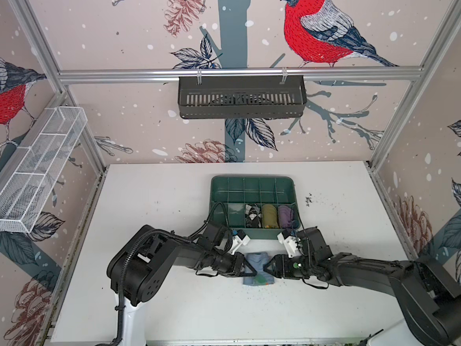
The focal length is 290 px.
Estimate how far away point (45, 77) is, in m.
0.911
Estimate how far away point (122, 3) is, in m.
0.813
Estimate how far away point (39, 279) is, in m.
0.875
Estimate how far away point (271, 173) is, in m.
1.200
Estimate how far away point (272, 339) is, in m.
0.811
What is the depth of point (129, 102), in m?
1.047
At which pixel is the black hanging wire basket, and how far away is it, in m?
(215, 96), 1.075 m
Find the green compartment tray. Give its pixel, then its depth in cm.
(279, 190), 112.9 cm
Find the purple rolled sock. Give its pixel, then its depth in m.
(285, 213), 0.987 m
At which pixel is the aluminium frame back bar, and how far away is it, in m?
(398, 74), 0.936 m
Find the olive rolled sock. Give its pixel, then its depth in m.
(270, 216), 0.986 m
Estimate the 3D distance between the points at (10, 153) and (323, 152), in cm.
109.5
